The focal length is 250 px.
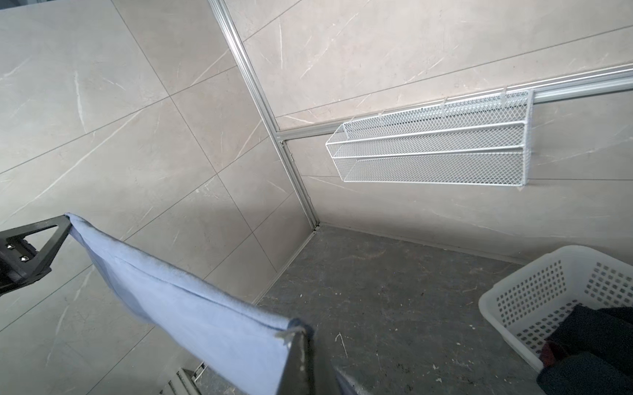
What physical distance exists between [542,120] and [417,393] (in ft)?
1.878

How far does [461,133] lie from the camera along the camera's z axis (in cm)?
53.0

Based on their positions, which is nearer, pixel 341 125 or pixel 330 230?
pixel 341 125

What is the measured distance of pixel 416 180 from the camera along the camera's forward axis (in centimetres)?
61.5

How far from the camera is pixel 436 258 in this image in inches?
29.63

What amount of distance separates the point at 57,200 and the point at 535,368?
1013mm

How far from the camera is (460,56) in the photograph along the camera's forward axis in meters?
0.497

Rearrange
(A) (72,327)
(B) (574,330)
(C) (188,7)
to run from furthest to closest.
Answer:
1. (C) (188,7)
2. (A) (72,327)
3. (B) (574,330)

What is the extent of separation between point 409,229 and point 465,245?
0.559 feet

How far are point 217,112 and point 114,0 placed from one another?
1.100 ft

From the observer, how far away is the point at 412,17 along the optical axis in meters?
0.508

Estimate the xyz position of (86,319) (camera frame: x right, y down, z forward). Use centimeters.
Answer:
(-58.2, 29.1, 60.7)

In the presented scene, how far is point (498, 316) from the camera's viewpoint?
52.7 cm

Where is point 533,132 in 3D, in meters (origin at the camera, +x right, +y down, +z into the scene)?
(0.438, -0.122, 0.509)

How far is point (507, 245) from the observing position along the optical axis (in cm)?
67.0

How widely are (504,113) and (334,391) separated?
58.3 centimetres

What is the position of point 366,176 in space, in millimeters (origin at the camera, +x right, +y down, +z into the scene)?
(144, -57, 724)

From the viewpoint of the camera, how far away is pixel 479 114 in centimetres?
51.3

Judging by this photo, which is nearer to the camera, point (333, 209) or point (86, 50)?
point (86, 50)

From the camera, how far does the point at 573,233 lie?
0.564 meters

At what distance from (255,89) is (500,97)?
0.731 meters

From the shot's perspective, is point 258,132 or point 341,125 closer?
point 341,125

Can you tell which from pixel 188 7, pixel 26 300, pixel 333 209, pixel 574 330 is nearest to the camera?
pixel 574 330
